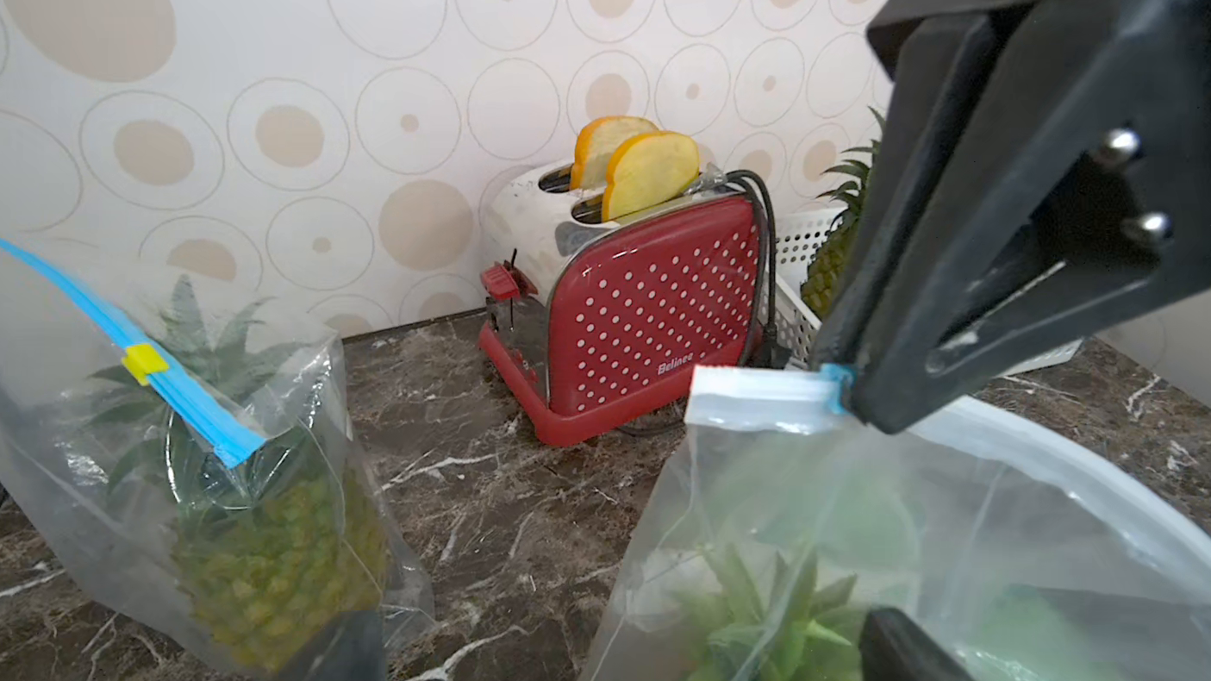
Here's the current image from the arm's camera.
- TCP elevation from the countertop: 323 millimetres
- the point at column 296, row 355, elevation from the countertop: 230 millimetres
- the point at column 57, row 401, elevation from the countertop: 219 millimetres
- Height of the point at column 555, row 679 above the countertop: 0 millimetres
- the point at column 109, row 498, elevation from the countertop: 186 millimetres
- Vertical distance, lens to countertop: 421 millimetres
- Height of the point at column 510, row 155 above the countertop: 159 millimetres
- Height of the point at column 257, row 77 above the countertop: 261 millimetres
